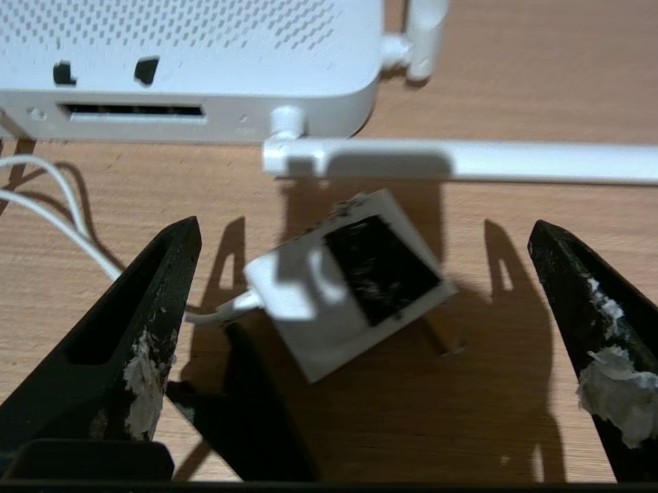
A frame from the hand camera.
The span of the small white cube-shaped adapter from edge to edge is 5.5 centimeters.
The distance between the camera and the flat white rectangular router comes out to 15.4 centimeters.
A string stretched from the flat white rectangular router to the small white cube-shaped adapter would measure 11.0 centimeters.
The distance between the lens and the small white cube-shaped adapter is 13.9 centimeters.
